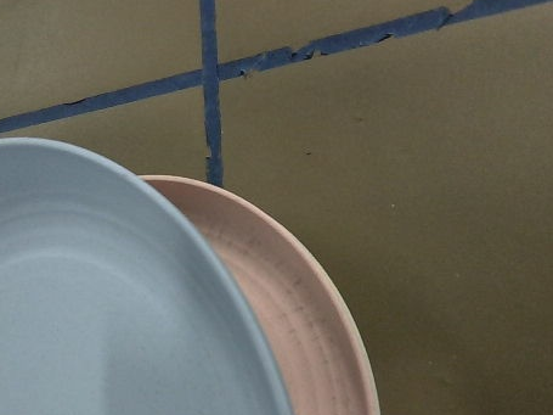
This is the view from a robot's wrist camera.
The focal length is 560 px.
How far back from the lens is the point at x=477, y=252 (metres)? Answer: 0.248
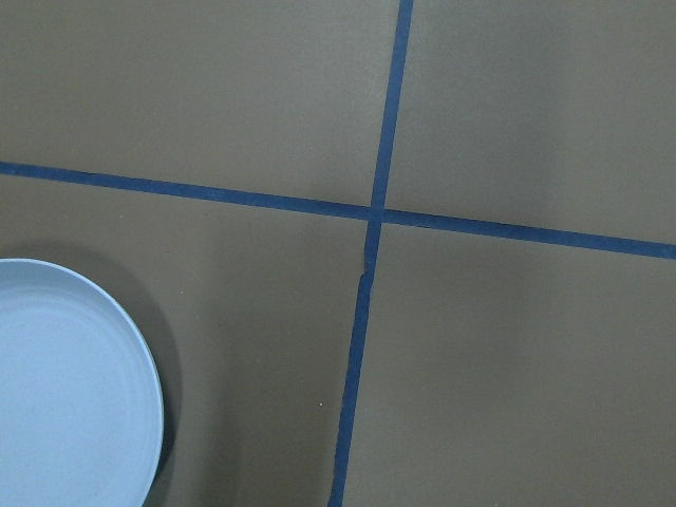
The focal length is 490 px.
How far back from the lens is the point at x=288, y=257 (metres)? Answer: 0.364
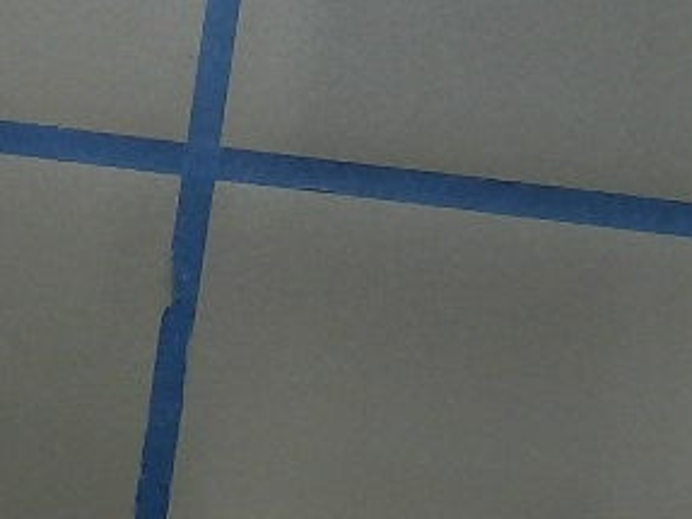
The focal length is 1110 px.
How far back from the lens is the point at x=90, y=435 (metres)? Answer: 0.329
